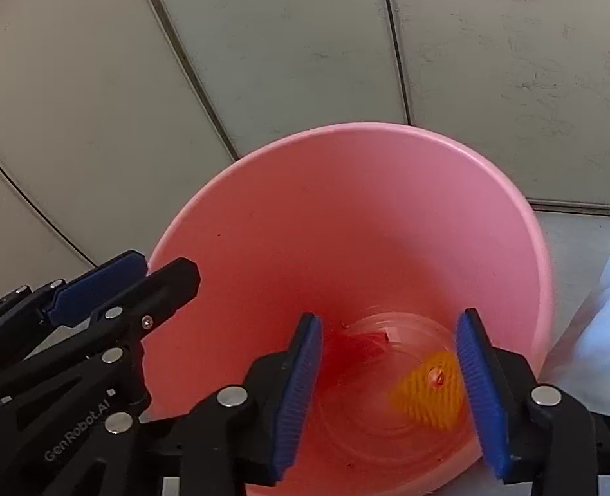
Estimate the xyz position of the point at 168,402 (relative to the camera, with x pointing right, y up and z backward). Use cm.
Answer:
(-7.5, -8.1, -19.1)

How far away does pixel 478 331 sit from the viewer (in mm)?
99

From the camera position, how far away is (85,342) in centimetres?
10.8

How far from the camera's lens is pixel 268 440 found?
7.2 centimetres

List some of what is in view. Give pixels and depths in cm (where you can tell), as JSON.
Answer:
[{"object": "orange foam net", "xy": [432, 390]}, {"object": "red wrapper", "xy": [365, 345], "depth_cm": 39.4}]

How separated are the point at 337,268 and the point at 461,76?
35.4 cm

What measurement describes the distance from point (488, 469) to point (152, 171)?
641mm

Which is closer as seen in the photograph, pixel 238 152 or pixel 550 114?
pixel 550 114

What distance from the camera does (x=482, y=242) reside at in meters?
0.22

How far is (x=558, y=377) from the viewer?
13.3 centimetres

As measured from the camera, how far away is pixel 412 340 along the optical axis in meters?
0.38

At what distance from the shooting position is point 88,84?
480 millimetres

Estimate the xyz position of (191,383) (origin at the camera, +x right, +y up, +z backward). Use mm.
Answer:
(-70, -80, -220)

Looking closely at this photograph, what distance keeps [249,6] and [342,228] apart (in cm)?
41.3

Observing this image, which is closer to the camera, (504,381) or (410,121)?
(504,381)

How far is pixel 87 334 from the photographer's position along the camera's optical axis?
0.11 m

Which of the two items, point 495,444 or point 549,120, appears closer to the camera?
point 495,444

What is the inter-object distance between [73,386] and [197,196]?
0.18 m
